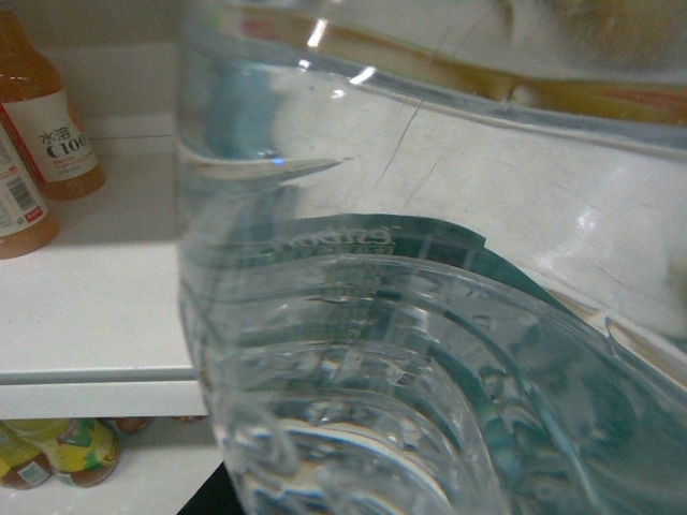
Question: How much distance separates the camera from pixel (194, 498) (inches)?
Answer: 3.5in

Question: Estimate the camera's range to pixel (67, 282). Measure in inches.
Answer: 13.6in

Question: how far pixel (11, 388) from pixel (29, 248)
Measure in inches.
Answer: 6.2in

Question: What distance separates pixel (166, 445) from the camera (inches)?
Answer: 21.0in

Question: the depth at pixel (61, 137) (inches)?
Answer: 16.7in

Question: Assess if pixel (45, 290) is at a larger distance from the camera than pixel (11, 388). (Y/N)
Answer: Y

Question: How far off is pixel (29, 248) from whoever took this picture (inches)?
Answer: 14.9in

